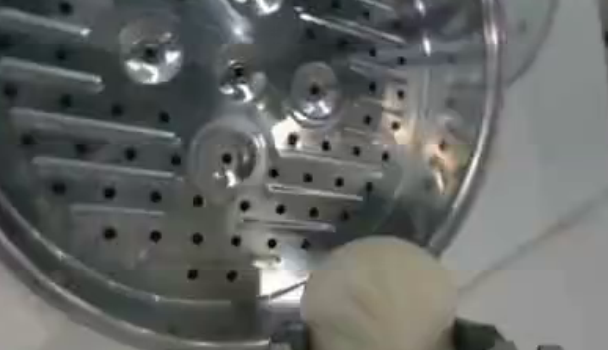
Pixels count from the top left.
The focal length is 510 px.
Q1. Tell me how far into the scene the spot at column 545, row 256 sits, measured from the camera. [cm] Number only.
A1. 61.6

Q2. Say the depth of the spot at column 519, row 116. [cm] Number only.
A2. 61.9

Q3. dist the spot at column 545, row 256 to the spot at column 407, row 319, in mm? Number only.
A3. 513

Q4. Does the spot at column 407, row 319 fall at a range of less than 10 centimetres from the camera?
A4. No.

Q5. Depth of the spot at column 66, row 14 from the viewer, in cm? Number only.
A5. 28.1

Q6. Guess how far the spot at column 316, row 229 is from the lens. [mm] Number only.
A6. 348

